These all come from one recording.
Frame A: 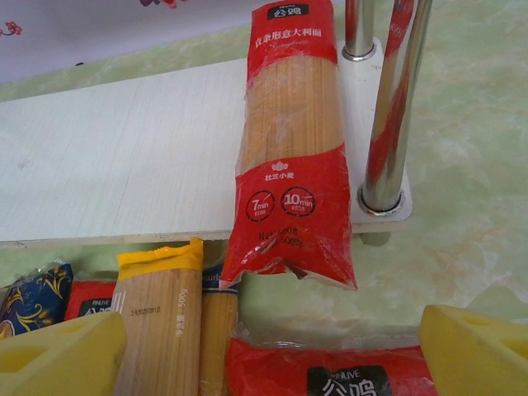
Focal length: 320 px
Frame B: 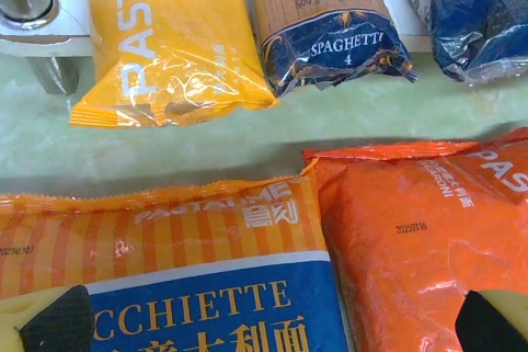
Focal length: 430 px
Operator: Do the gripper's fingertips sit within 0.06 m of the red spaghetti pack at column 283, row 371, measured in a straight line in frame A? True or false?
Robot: False
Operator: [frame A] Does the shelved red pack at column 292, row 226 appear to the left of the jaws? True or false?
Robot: False
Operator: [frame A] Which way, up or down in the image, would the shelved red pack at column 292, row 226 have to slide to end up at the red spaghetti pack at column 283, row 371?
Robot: Down
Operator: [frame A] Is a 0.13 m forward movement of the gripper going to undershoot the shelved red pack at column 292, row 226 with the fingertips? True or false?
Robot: False
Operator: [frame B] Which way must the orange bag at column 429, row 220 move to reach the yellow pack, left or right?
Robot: Left
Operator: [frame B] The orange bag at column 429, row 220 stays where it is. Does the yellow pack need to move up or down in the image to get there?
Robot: Down
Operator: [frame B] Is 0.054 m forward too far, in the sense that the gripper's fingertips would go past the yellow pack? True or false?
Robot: False
